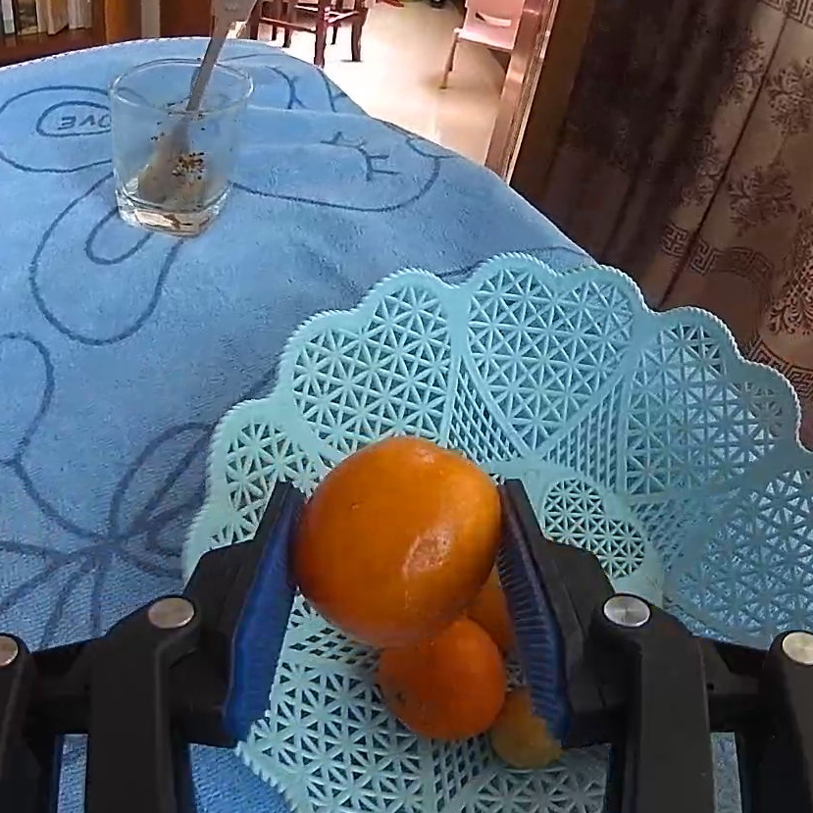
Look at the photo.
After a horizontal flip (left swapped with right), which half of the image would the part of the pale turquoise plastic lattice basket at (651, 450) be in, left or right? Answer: left
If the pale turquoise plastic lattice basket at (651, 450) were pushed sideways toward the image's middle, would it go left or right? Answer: left
